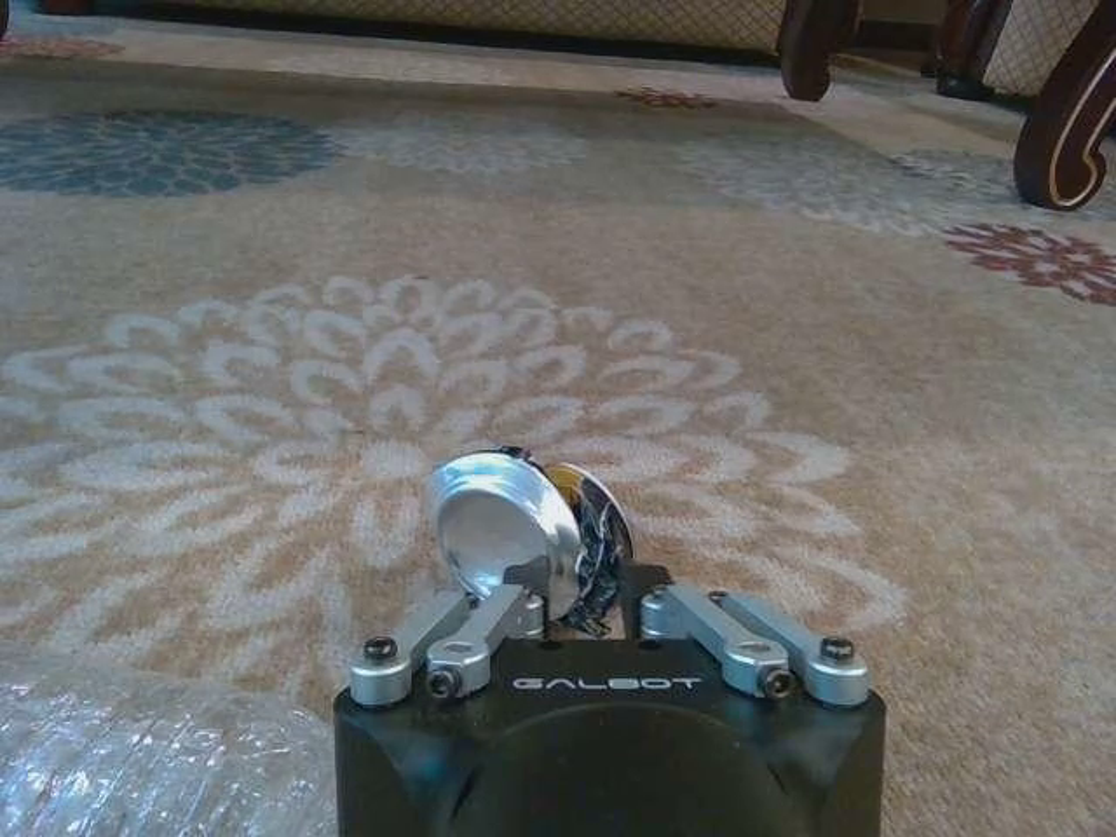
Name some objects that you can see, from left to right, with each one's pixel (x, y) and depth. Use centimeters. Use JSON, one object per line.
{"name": "dark wooden furniture", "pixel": [811, 32], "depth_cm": 132.9}
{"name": "dark wooden furniture", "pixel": [1059, 163], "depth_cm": 79.3}

